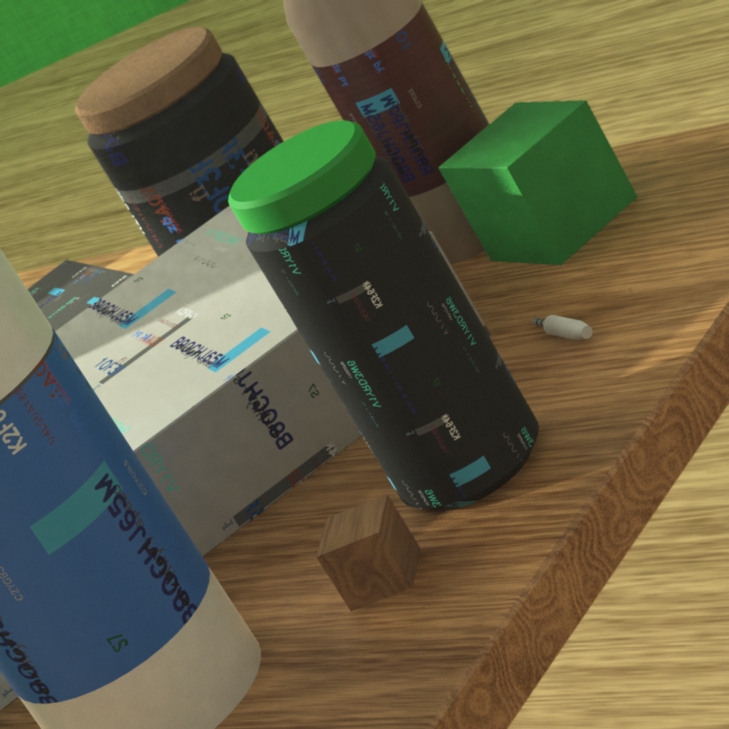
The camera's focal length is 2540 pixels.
Operator: For this image, determine the depth of the jar seen at x=384, y=316.
[1] 165.3 cm [2] 96.6 cm [3] 484.4 cm [4] 283.0 cm
Robot: 2
Operator: For this image, determine the depth of the plug seen at x=564, y=327.
[1] 108.2 cm [2] 172.8 cm
Robot: 1
Operator: For this image, determine the depth of the block seen at x=539, y=182.
[1] 114.8 cm [2] 81.3 cm
Robot: 1
Operator: For this image, determine the depth of the cube seen at x=369, y=552.
[1] 96.8 cm [2] 68.0 cm
Robot: 1
Operator: For this image, determine the depth of the surface at x=532, y=233.
[1] 115.8 cm [2] 56.2 cm
Robot: 1
Operator: For this image, determine the depth of the surface at x=355, y=577.
[1] 58.2 cm [2] 163.1 cm [3] 97.4 cm [4] 273.1 cm
Robot: 3
Operator: What's the depth to the surface at x=209, y=239?
[1] 124.7 cm [2] 205.7 cm [3] 339.4 cm
Robot: 1
Operator: What is the range offset of the surface at x=603, y=212 behind the surface at x=273, y=679?
[1] 20.1 cm [2] 37.2 cm [3] 68.8 cm
Robot: 1
